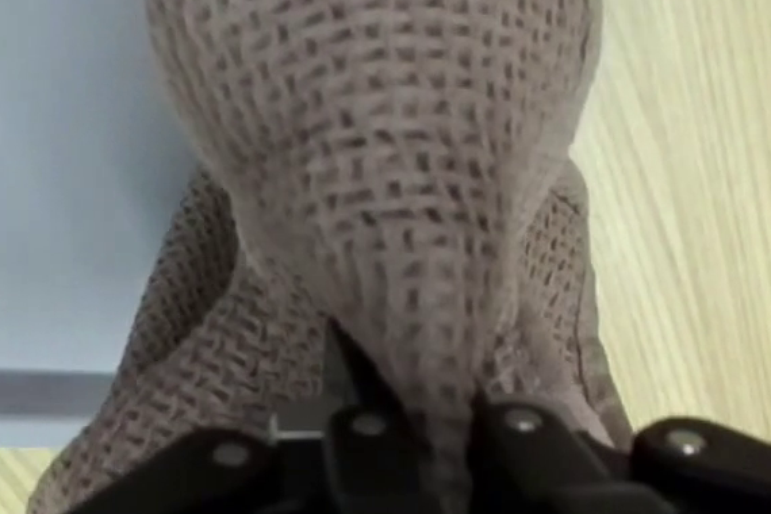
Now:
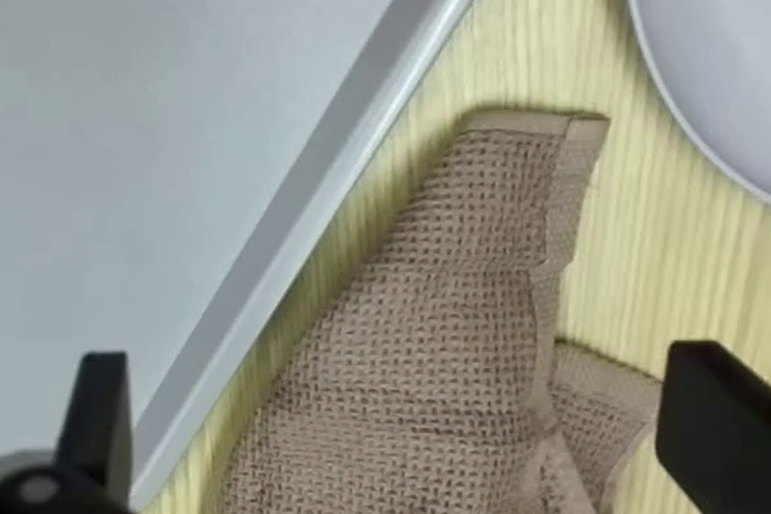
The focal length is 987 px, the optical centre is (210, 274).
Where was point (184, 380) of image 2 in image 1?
hidden
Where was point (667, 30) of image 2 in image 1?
out of view
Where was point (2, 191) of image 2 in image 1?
[47, 8]
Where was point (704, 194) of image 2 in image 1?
out of view
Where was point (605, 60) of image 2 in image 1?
out of view
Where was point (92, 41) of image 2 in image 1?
out of view
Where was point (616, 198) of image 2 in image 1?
out of view
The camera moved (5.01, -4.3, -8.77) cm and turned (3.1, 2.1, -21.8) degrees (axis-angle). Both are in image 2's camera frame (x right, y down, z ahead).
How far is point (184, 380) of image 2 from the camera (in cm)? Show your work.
Same point in image 1: hidden, so can't triangulate
Estimated depth ≈ 39.5 cm
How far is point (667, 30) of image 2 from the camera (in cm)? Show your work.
Same point in image 1: out of view, so can't triangulate
Estimated depth ≈ 33.9 cm
